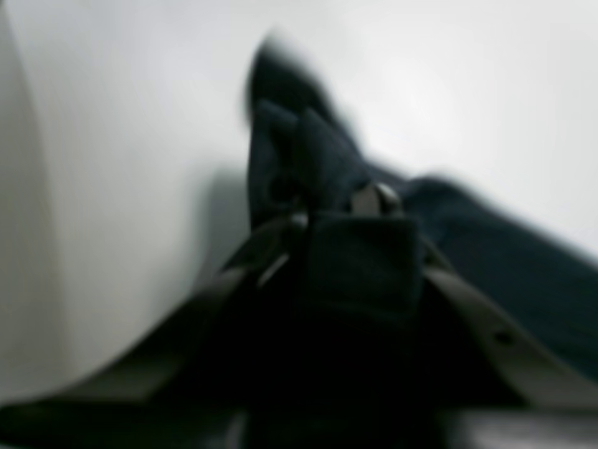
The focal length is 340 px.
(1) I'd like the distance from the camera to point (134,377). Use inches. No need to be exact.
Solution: 2
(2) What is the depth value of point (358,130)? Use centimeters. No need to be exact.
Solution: 21
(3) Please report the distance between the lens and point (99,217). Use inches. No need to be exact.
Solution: 8
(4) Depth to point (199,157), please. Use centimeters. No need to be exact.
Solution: 20
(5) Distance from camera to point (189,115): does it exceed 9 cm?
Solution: Yes.
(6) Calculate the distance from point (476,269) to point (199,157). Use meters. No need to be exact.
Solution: 0.17
